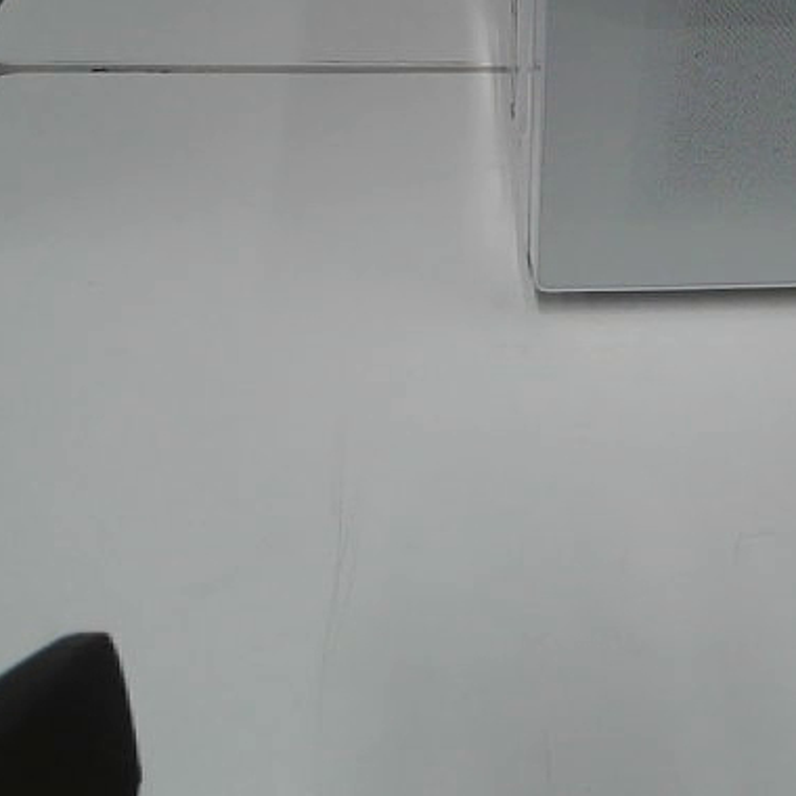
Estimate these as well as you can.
What's the spacing between the jaw tips and the microwave @ [717, 135] (inches)? Digits only. -> 15.3
